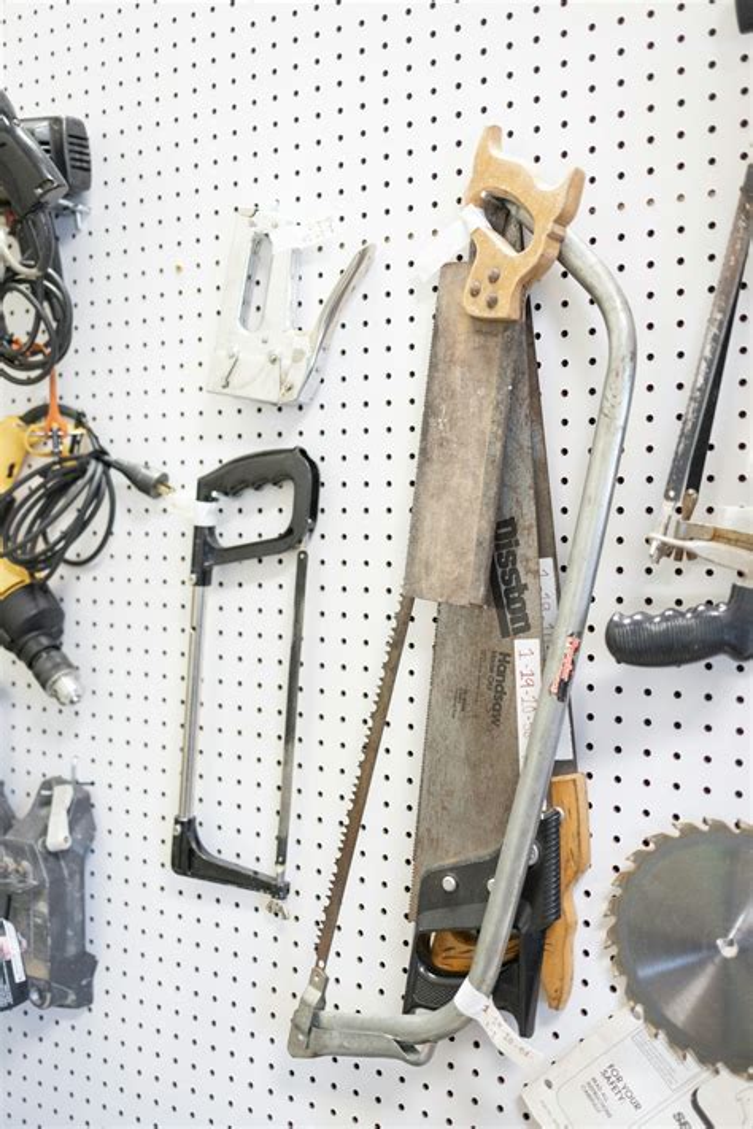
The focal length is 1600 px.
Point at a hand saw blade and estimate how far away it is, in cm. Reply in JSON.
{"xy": [486, 672], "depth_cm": 128.1}
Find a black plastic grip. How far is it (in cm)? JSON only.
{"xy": [471, 917], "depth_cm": 126.1}
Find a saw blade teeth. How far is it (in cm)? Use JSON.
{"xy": [362, 775], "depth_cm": 136.0}
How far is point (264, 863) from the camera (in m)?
1.469
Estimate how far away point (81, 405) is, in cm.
159.3
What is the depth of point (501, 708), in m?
1.271
